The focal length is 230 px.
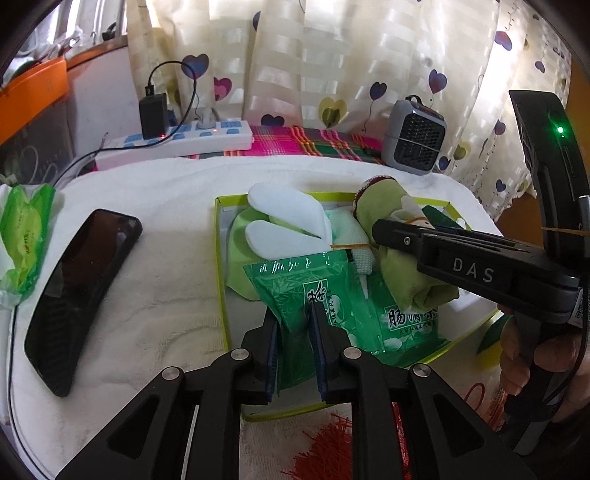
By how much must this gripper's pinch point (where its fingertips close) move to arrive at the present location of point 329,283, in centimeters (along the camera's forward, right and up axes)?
(0.1, 2.1, 1.6)

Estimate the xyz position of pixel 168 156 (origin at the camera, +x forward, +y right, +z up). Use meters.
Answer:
(0.266, -0.178, 0.133)

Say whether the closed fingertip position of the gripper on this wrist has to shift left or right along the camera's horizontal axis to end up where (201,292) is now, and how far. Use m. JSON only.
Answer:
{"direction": "left", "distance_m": 0.064}

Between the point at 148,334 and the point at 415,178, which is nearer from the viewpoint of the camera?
the point at 148,334

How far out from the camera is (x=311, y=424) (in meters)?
0.11

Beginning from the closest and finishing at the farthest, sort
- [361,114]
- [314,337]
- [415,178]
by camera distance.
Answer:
[314,337] < [415,178] < [361,114]

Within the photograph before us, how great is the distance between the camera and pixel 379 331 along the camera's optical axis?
0.14 m

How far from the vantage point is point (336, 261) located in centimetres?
14.2

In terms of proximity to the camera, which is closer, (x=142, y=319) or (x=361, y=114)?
(x=142, y=319)

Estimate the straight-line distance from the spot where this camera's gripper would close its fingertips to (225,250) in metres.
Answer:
0.07

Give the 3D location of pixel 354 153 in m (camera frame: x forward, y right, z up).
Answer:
(0.376, 0.108, 0.176)

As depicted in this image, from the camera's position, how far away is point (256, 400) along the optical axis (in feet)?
0.21

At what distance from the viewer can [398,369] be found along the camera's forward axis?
0.07m

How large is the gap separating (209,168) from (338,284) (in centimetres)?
20.5

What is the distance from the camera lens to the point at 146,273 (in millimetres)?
142

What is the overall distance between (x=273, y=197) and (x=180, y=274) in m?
0.09

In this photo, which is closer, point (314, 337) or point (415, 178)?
point (314, 337)

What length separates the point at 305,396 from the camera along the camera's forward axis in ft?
0.38

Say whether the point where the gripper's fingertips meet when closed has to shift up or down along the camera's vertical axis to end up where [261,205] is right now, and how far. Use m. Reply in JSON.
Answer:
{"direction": "up", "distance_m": 0.064}

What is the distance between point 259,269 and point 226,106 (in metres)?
0.37

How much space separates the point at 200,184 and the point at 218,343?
0.553ft

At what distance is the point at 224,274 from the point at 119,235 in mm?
97

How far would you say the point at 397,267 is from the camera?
0.14 metres

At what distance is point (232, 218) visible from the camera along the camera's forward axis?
0.17 meters

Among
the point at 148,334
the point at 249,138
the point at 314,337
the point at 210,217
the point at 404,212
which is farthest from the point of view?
the point at 249,138

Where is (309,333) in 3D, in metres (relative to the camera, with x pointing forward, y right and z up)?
(0.106, 0.007, -0.041)

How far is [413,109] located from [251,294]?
1.195 feet
